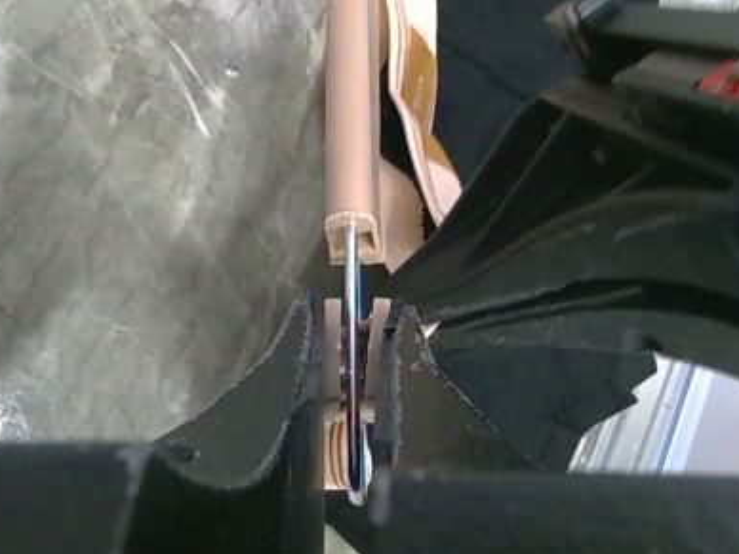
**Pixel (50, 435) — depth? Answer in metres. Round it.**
About 0.21 metres from the camera.

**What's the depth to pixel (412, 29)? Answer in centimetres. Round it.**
Estimated at 26 centimetres.

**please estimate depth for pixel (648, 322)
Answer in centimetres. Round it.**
Looks like 15 centimetres.

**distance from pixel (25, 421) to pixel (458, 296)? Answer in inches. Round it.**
Around 5 inches.

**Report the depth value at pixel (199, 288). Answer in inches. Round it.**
Approximately 9 inches.

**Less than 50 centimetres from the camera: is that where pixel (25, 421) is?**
Yes

